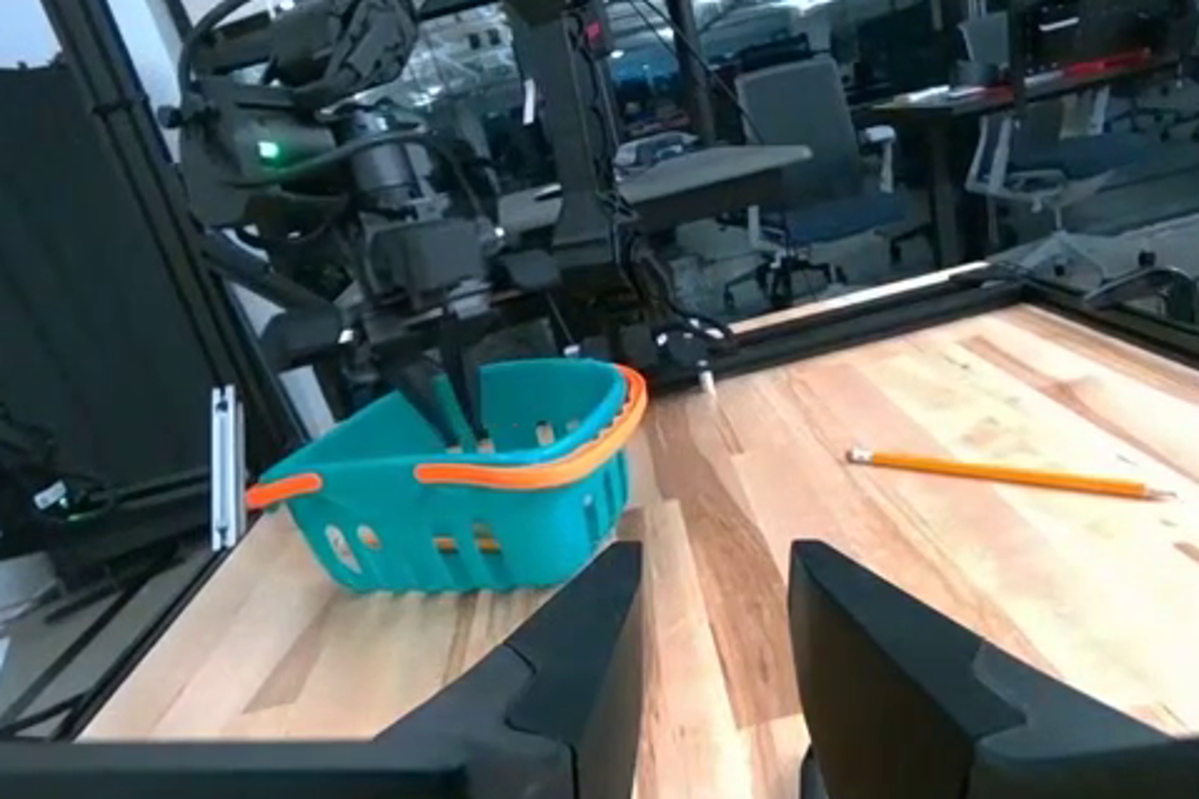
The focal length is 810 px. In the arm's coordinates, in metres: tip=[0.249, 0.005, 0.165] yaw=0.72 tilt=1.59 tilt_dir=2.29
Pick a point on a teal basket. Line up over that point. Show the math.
Teal basket: pixel (429, 519)
Spot straight below the gripper: below the picture
Offset right in the picture ~ -0.170 m
Offset up in the picture ~ 0.339 m
Picture right, in the arm's axes = (cos(yaw), sin(yaw)) = (cos(0.72), sin(0.72)) = (0.752, 0.659)
Picture up, in the arm's axes = (-sin(yaw), cos(yaw)) = (-0.659, 0.752)
Move = offset right * picture right + offset up * picture up = -0.170 * (0.752, 0.659) + 0.339 * (-0.659, 0.752) = (-0.351, 0.143) m
New position = tip + move = (0.249, 0.005) + (-0.351, 0.143) = (-0.102, 0.148) m
Distance to move = sqrt((-0.351)**2 + 0.143**2) = 0.379 m
Lined up before moving (within 0.02 m)? 0.379 >= 0.02, so no
